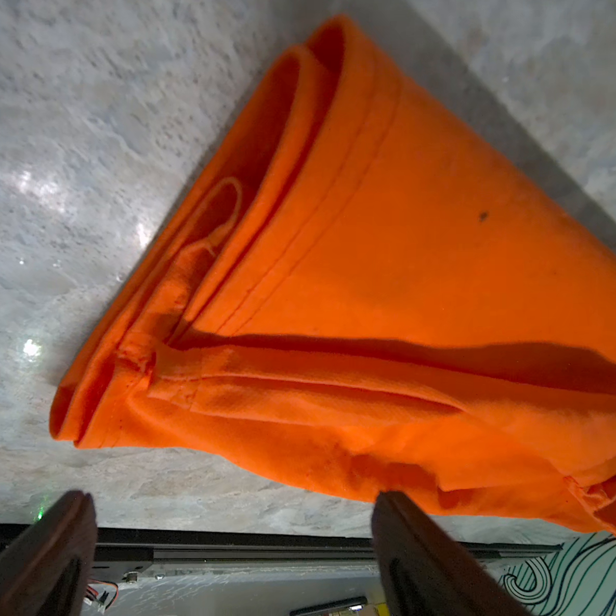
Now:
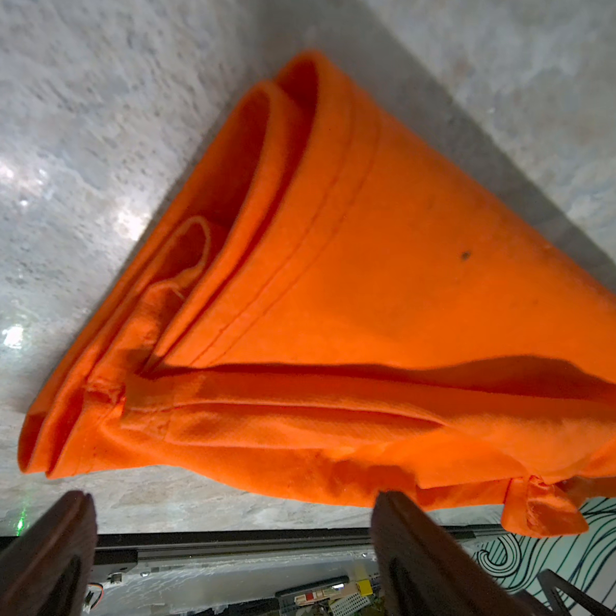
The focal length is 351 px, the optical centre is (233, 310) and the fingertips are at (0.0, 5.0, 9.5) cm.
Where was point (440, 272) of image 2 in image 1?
[459, 233]
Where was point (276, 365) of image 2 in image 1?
[299, 338]
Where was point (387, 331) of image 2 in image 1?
[407, 300]
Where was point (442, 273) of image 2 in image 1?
[461, 234]
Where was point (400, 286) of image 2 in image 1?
[420, 250]
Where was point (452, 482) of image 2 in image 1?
[476, 485]
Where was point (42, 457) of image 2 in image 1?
[73, 425]
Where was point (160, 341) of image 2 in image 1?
[190, 305]
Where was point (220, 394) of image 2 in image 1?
[245, 368]
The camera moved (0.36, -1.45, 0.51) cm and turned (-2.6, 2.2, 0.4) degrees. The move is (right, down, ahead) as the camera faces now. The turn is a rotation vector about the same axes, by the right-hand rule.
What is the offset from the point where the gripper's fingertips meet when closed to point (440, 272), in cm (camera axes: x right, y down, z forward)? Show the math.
In image 1: (459, 233)
Lens distortion: small
Without the rotation = (459, 233) rotated by (2.6, -2.2, -0.4) degrees = (442, 217)
Shift in y = 217 - 272 = -55 px
Pixels from centre = 217 - 310 = -93 px
Depth = (focal length * move down - pixels from centre * move ahead) / shift = (351 * (-1.45) - (-93) * 0.51) / (-55) = (-508.95 - (-47.43)) / (-55) = -461.52 / (-55) = 8.4 cm
Right of the camera = (x - centre x) * depth / focal length = (440 - 233) * 8.4 / 351 = 5.0 cm
Down from the camera = (y - centre y) * depth / focal length = (272 - 310) * 8.4 / 351 = -0.9 cm
From the fingertips = (right, down, depth) - fingertips = (5.0, -0.9, 8.4) - (0.0, 5.0, 9.5) = (5.0, -5.9, -1.1) cm
Is that point where the fingertips would close? no
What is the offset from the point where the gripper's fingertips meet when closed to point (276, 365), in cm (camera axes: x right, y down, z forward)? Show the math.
In image 1: (299, 338)
Lens distortion: small
Without the rotation = (299, 338) rotated by (2.6, -2.2, -0.4) degrees = (285, 321)
Shift in y = 321 - 365 = -44 px
Pixels from centre = 321 - 310 = 11 px
Depth = (focal length * move down - pixels from centre * move ahead) / shift = (351 * (-1.45) - 11 * 0.51) / (-44) = (-508.95 - 5.61) / (-44) = -514.56 / (-44) = 11.7 cm
Right of the camera = (x - centre x) * depth / focal length = (276 - 233) * 11.7 / 351 = 1.4 cm
Down from the camera = (y - centre y) * depth / focal length = (365 - 310) * 11.7 / 351 = 1.8 cm
From the fingertips = (right, down, depth) - fingertips = (1.4, 1.8, 11.7) - (0.0, 5.0, 9.5) = (1.4, -3.2, 2.2) cm
Is that point where the fingertips would close? no
